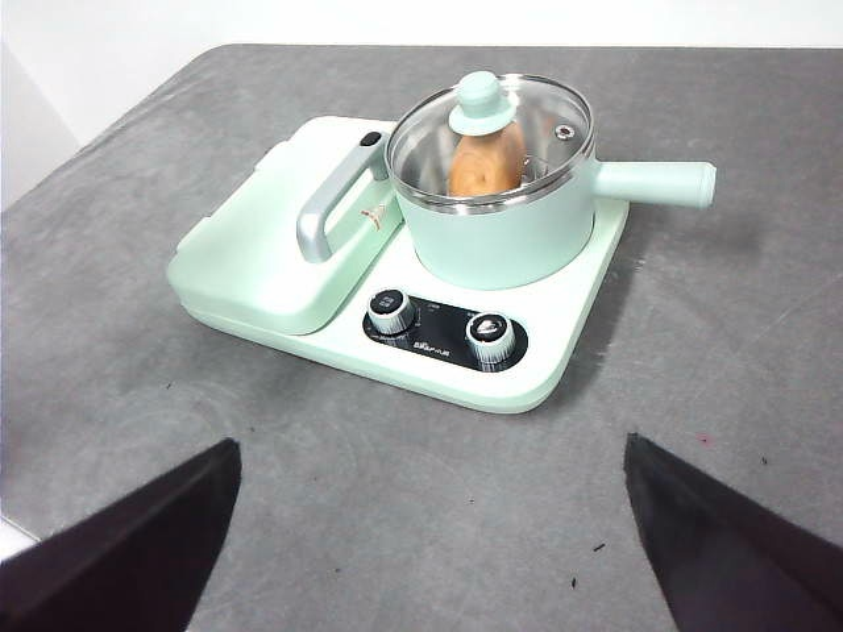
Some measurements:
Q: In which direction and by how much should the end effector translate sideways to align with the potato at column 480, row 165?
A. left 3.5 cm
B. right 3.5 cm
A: B.
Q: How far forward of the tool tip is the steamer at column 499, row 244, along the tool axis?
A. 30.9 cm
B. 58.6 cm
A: A.
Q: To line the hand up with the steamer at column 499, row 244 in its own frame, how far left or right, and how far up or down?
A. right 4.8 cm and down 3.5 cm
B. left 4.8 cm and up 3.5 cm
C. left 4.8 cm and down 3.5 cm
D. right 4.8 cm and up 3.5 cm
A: A.
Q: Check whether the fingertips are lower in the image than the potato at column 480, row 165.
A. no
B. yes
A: B.
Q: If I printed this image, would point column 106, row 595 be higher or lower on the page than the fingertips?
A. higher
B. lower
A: B.
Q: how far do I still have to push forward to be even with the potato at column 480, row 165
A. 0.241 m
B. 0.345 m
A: B.
